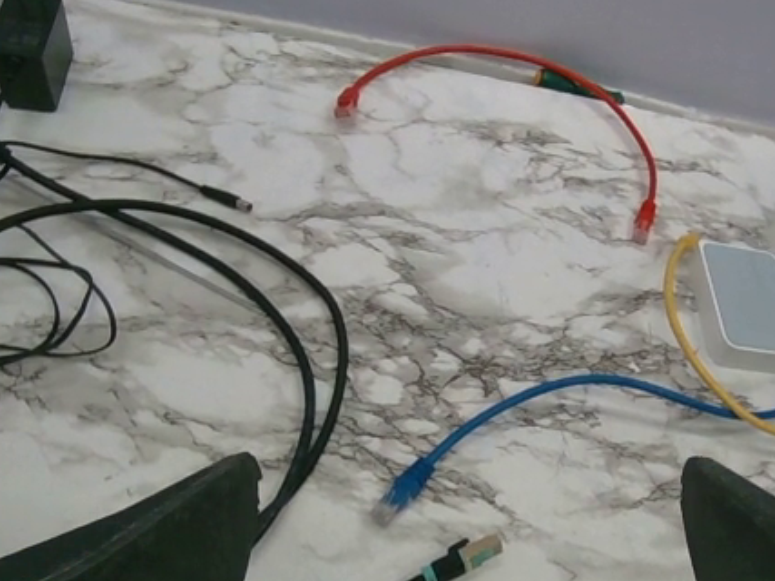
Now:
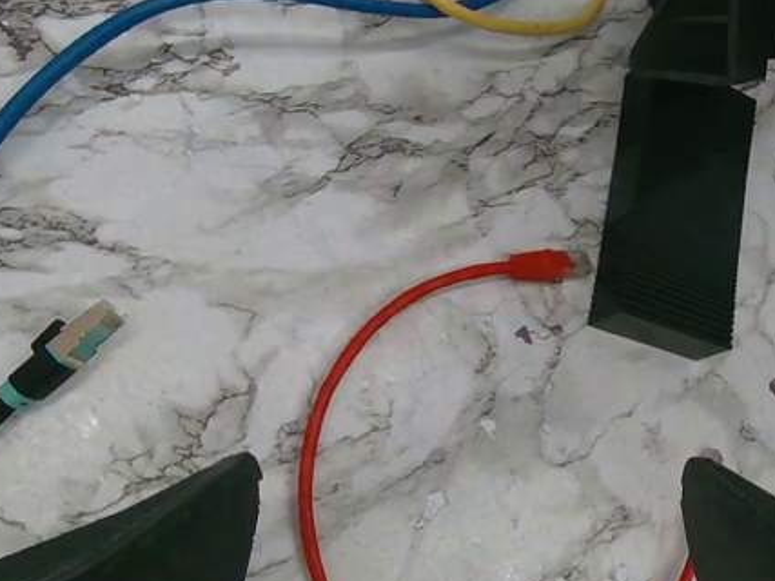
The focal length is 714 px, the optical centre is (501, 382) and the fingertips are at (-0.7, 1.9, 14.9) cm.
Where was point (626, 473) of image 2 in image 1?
out of view
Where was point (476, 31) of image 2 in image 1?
[758, 433]
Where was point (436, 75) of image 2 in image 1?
[725, 455]
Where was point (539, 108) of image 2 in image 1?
out of view
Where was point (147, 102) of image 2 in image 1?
[544, 432]
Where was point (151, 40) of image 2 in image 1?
[554, 400]
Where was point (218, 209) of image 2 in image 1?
[568, 503]
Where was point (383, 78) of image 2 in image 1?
[688, 449]
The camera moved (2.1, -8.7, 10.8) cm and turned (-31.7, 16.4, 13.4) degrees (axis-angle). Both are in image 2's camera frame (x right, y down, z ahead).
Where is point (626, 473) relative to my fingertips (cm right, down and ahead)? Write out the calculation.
Same point in image 1: out of view, so can't triangulate
Depth: about 34.0 cm
Right of the camera = (x - centre x) * depth / focal length = (626 - 501) * 34.0 / 714 = 6.0 cm
Down from the camera = (y - centre y) * depth / focal length = (473 - 382) * 34.0 / 714 = 4.3 cm
From the fingertips = (right, down, depth) - fingertips = (6.0, 4.3, 34.0) - (-0.7, 1.9, 14.9) = (6.7, 2.4, 19.1) cm
Between the fingers? no
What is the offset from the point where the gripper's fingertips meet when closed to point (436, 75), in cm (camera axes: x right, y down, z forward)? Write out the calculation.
Same point in image 1: (725, 455)
Lens distortion: small
Without the rotation = (725, 455) rotated by (31.7, -16.4, -13.4) degrees = (485, 8)
Parallax in y = 8 - 75 = -67 px
Pixels from centre = 8 - 382 = -374 px
Depth = (focal length * move down - pixels from centre * move ahead) / parallax = (714 * (-8.7) - (-374) * 10.8) / (-67) = (-6211.8 - (-4039.2)) / (-67) = -2172.6 / (-67) = 32.4 cm
Right of the camera: about -3.0 cm
Down from the camera: about -14.1 cm
From the fingertips = (right, down, depth) - fingertips = (-3.0, -14.1, 32.4) - (-0.7, 1.9, 14.9) = (-2.3, -16.0, 17.5) cm
Between the fingers? no
